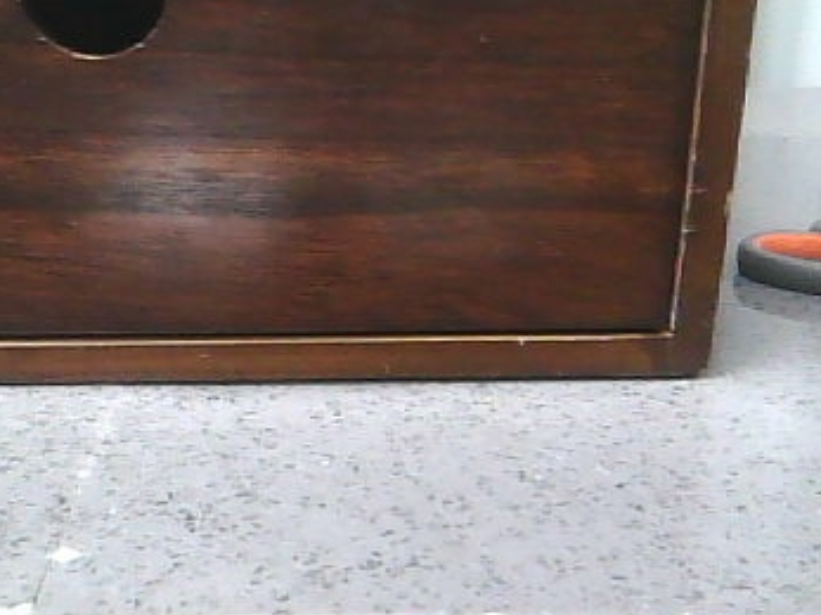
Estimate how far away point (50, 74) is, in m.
0.315
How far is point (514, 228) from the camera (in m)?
0.330
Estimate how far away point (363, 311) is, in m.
0.340
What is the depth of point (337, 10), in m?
0.309
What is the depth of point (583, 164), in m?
0.323
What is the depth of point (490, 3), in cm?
30.9
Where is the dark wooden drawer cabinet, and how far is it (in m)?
(483, 117), 0.318 m
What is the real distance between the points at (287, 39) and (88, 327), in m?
0.100
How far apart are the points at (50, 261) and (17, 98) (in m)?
0.046
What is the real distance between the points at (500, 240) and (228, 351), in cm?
8.6
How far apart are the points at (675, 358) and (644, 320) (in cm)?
1.5
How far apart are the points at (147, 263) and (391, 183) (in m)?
0.073
